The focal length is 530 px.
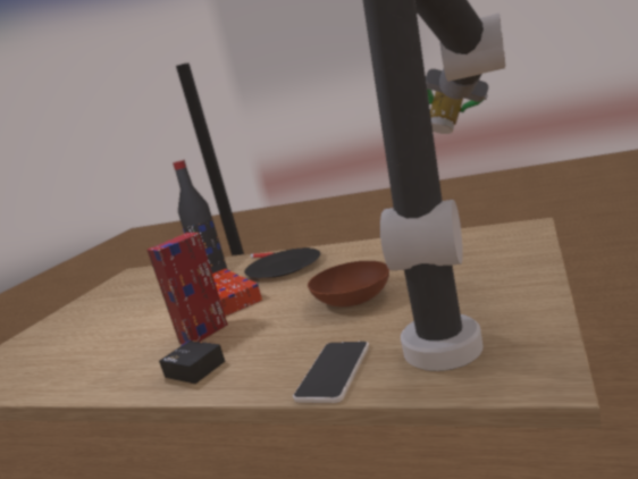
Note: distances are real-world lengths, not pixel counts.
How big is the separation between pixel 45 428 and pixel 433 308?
2.391 metres

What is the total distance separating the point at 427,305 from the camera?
70.4cm

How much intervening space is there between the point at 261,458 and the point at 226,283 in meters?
1.010

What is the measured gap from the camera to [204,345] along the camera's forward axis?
881 mm

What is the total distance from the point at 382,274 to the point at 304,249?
0.363 metres

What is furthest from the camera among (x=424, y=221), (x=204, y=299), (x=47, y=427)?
(x=47, y=427)

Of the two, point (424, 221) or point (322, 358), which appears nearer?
point (424, 221)

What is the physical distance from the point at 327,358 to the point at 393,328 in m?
0.128

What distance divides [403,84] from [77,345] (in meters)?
0.865

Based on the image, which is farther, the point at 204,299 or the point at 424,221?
the point at 204,299

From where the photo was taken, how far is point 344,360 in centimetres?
77.8

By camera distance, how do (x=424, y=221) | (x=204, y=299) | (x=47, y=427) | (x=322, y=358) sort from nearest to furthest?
(x=424, y=221)
(x=322, y=358)
(x=204, y=299)
(x=47, y=427)

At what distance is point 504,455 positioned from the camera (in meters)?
1.629

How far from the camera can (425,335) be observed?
28.45 inches

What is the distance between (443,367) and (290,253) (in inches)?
27.88

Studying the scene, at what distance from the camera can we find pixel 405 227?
2.217 feet

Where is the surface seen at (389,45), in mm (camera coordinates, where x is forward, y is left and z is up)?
(654, -87, 236)

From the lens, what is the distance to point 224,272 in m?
1.229

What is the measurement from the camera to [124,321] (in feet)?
3.888

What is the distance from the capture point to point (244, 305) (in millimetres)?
1092

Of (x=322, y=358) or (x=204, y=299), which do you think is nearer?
(x=322, y=358)

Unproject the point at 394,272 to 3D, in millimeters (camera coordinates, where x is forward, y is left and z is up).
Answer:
(1090, -155, -69)

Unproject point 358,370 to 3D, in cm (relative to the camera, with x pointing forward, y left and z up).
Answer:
(75.8, -5.6, -18.9)
